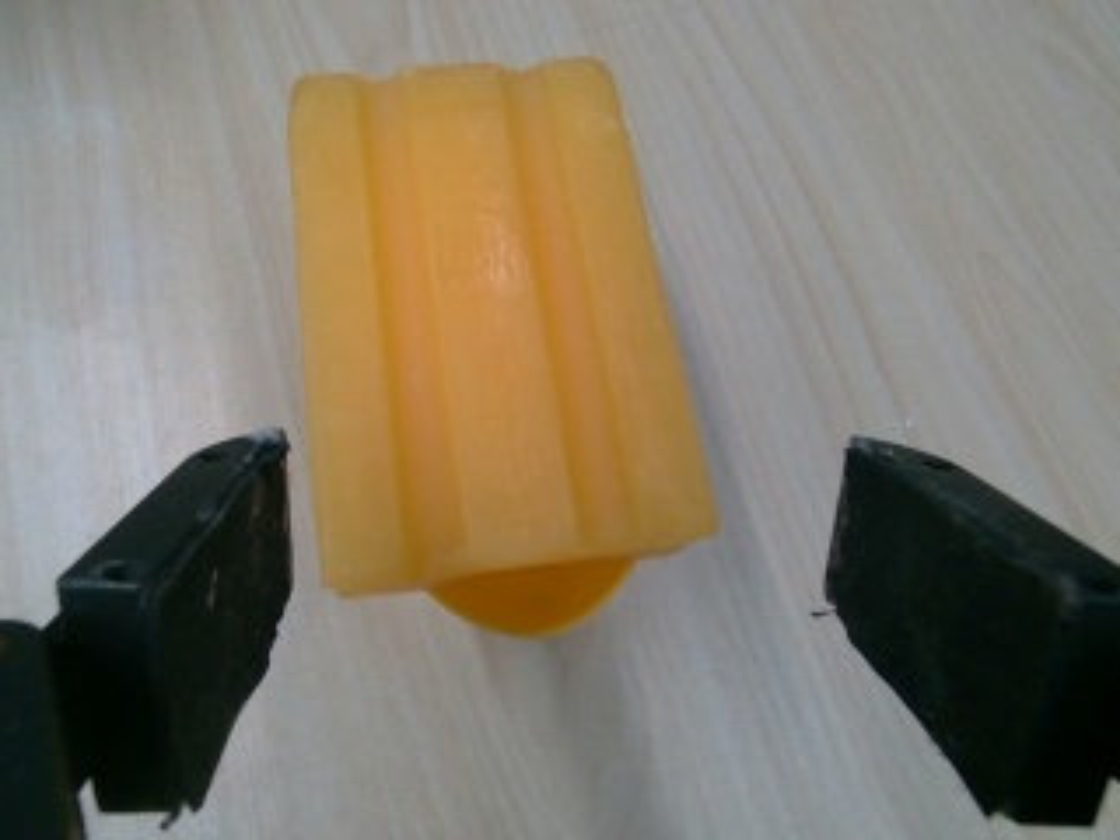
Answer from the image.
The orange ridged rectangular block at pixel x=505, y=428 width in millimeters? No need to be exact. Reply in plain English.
For the orange ridged rectangular block at pixel x=505, y=428, the width is 68 millimeters.
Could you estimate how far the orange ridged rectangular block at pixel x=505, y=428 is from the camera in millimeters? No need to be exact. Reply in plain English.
The orange ridged rectangular block at pixel x=505, y=428 has a depth from the camera of 137 millimeters.
